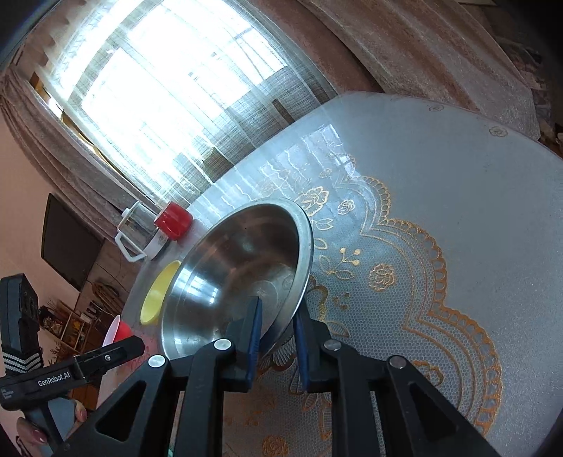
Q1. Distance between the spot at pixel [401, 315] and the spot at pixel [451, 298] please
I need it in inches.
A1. My estimate is 1.4 in.

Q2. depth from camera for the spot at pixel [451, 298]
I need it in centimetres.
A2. It's 9.6 cm away.

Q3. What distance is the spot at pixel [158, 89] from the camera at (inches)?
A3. 25.8 in, roughly.

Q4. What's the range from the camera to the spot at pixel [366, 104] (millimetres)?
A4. 358 mm.

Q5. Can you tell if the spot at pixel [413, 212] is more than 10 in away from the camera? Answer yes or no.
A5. No.

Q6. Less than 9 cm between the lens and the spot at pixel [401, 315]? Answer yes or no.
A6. No.

